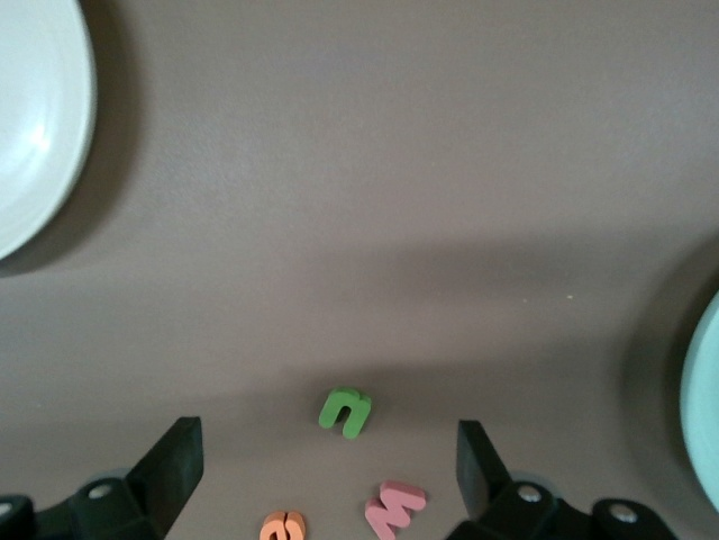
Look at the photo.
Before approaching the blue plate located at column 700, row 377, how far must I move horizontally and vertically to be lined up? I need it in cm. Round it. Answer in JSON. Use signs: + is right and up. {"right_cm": 17, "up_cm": 0}
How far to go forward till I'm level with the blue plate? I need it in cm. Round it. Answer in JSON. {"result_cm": 4}
